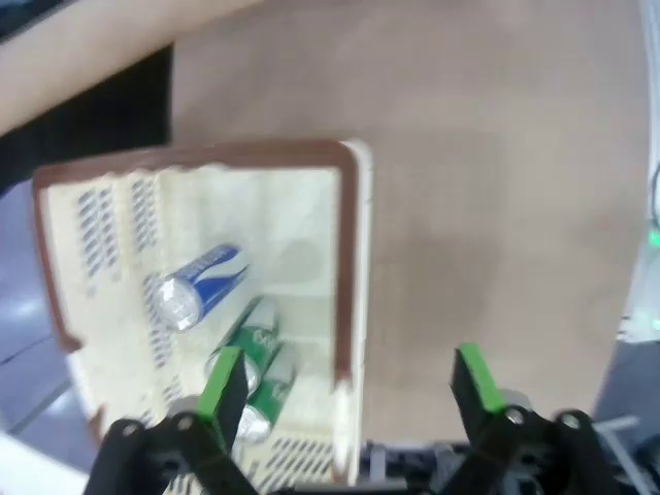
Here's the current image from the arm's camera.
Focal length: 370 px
How far is the surface at column 588, row 387 from where the picture was taken? I need it in millimetres.
Answer:
426 millimetres.
Which would the camera see as farther away: the surface at column 37, row 392 or the surface at column 370, row 372?
Answer:
The surface at column 37, row 392.
distance from camera to the surface at column 587, row 146? I need it in millimetres.
Answer:
345 millimetres.
please estimate depth for the surface at column 112, row 171
I need it in millimetres.
Answer:
210 millimetres.
What is the distance between the camera and the surface at column 381, row 144? I need it in millimetres.
Answer:
378 millimetres.
Between the surface at column 588, row 387 and the surface at column 37, row 392, how far is it? I need it in millimetres.
Answer:
2745 millimetres.
